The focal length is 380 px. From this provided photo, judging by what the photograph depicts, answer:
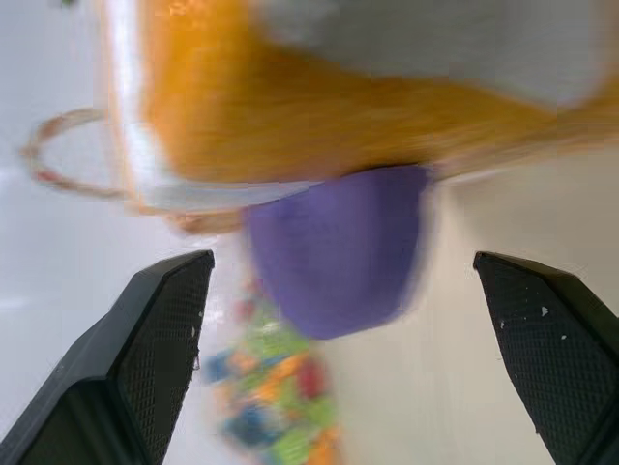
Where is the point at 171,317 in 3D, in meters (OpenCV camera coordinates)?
(-0.027, 0.016, 0.075)

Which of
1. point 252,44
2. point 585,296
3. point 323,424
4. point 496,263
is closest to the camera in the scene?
point 252,44

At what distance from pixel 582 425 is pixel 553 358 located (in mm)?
12

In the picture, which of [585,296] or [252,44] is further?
[585,296]

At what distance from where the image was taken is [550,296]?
73 mm

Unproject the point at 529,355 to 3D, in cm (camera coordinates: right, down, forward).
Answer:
(4.6, 2.5, 8.0)

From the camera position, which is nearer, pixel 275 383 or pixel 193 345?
pixel 193 345

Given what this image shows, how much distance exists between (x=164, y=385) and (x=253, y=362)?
390mm

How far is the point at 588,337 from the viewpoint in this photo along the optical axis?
0.209 feet

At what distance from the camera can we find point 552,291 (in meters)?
0.073

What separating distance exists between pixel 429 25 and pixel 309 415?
42.0cm

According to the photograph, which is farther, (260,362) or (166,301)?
(260,362)

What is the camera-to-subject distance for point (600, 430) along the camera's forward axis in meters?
0.062

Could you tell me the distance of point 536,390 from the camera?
77 millimetres

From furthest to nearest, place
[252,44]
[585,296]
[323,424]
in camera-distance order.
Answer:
[323,424] → [585,296] → [252,44]

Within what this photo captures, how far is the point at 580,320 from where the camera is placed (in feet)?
0.218

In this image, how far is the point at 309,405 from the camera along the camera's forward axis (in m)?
0.409

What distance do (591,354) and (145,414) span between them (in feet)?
0.249

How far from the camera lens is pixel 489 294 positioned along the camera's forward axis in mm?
97

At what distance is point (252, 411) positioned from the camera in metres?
0.430

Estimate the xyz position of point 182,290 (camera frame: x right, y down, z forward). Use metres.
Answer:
(-0.027, 0.012, 0.081)

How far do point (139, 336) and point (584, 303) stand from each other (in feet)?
0.262
